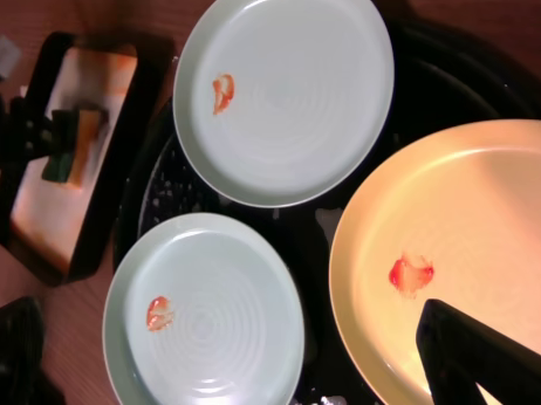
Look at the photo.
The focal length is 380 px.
[request] Is the yellow plate at (x=487, y=218) on the gripper's right or left side?
[reply] right
[request] Estimate how far from the lens the yellow plate at (x=487, y=218) is. (Unit: centimeters) Leave out the unit.
[reply] 22.3
